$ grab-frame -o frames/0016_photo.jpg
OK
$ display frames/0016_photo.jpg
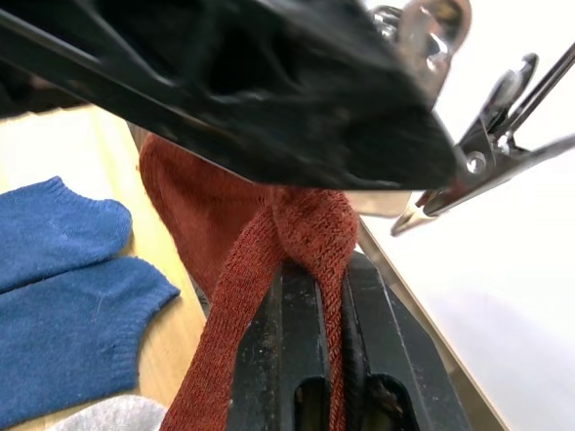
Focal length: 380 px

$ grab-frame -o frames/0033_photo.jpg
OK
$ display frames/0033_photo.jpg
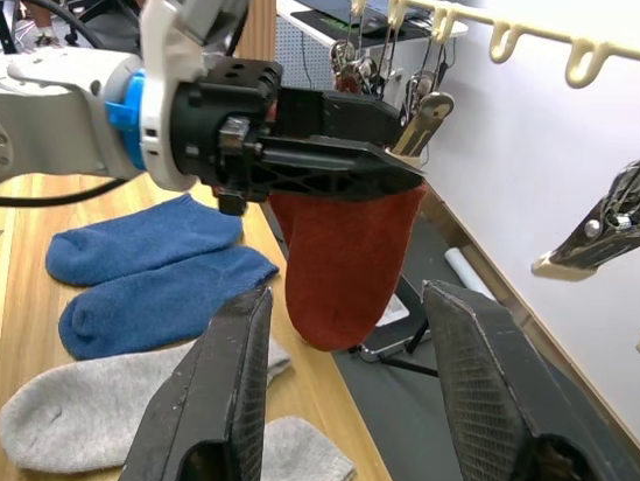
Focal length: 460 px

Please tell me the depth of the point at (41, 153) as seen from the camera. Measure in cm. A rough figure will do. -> 21 centimeters
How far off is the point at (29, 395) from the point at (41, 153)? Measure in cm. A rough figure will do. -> 18 centimeters
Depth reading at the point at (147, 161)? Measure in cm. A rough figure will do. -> 21 centimeters
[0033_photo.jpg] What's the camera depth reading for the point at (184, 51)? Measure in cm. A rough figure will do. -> 19 centimeters
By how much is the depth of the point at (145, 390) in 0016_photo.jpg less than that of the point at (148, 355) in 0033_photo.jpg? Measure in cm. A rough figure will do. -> 11 centimeters
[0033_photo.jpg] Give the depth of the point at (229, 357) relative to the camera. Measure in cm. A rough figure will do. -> 7 centimeters
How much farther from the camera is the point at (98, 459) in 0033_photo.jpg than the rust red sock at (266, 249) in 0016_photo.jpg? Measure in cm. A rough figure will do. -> 19 centimeters
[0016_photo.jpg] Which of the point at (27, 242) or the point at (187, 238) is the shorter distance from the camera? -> The point at (187, 238)
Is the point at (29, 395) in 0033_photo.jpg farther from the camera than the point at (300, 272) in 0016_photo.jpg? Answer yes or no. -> Yes
